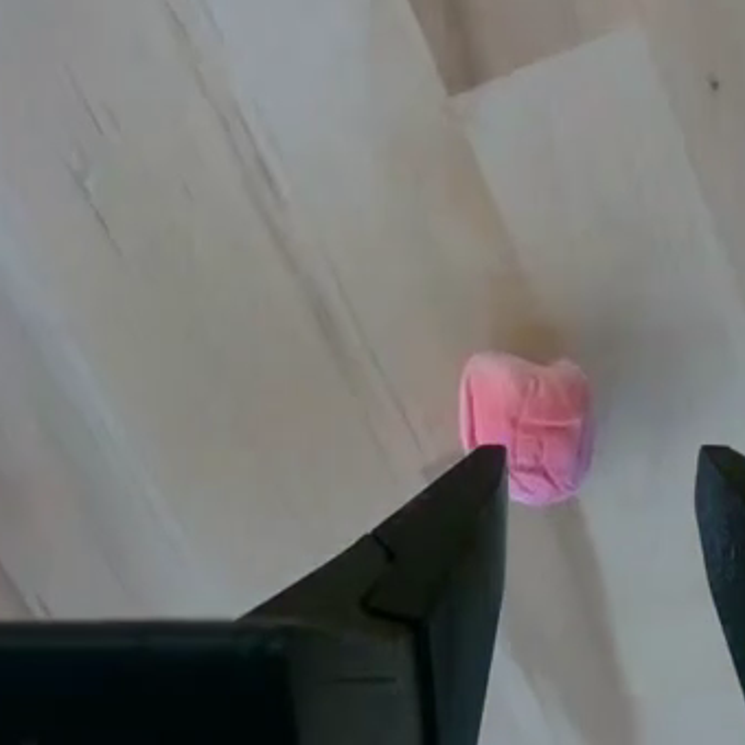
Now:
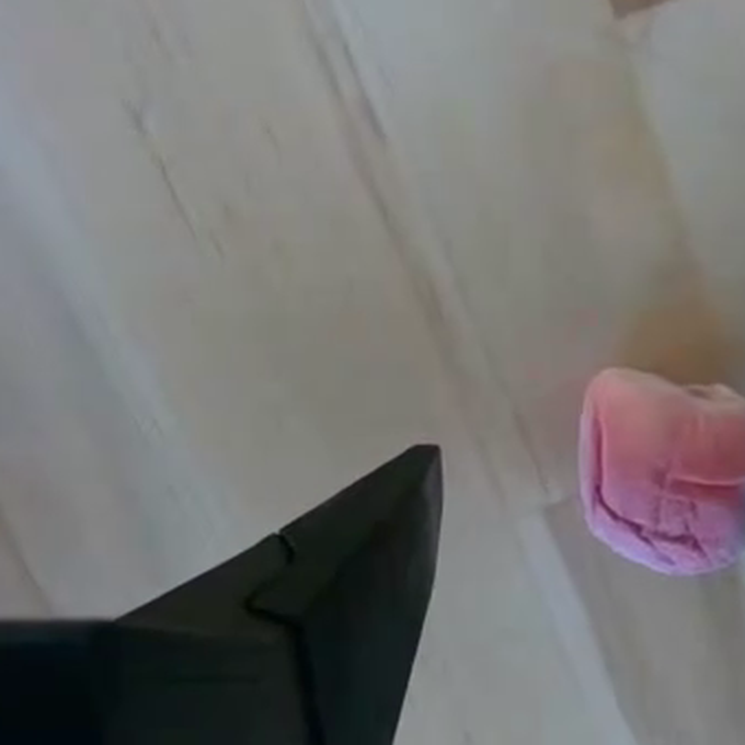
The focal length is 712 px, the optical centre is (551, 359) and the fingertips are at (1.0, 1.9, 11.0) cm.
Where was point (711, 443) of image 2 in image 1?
[549, 395]
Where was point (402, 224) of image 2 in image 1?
[295, 252]
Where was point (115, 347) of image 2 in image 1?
[67, 362]
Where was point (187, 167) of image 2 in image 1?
[121, 217]
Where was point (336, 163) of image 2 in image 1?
[240, 208]
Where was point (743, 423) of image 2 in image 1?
[573, 380]
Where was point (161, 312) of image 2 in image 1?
[104, 332]
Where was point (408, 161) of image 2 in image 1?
[298, 204]
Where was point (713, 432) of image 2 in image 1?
[551, 388]
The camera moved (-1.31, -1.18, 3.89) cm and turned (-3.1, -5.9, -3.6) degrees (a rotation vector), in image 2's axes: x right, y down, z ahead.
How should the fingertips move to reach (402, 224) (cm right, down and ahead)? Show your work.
Match in image 1: (295, 252)
Lens distortion: small, but the shift is too small to rely on once the turn is undone
Estimated depth ≈ 11.8 cm
Right of the camera = (x - centre x) × depth / focal length = (402 - 551) × 11.8 / 712 = -2.5 cm
Down from the camera = (y - centre y) × depth / focal length = (224 - 359) × 11.8 / 712 = -2.2 cm
From the fingertips = (right, down, depth) - fingertips = (-2.5, -2.2, 11.8) - (1.0, 1.9, 11.0) = (-3.5, -4.1, 0.8) cm
Between the fingers? no
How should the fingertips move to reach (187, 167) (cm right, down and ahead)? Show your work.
Match in image 1: (121, 217)
Lens distortion: small, but the shift is too small to rely on once the turn is undone
Estimated depth ≈ 11.3 cm
Right of the camera = (x - centre x) × depth / focal length = (187 - 551) × 11.3 / 712 = -5.8 cm
Down from the camera = (y - centre y) × depth / focal length = (167 - 359) × 11.3 / 712 = -3.0 cm
From the fingertips = (right, down, depth) - fingertips = (-5.8, -3.0, 11.3) - (1.0, 1.9, 11.0) = (-6.8, -4.9, 0.3) cm
Between the fingers? no
